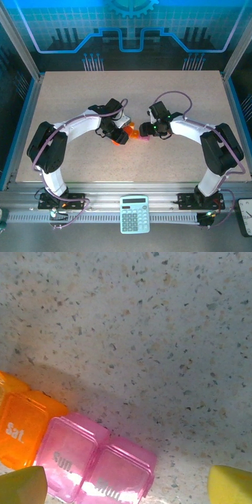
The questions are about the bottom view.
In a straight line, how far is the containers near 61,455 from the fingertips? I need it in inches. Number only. 1.5
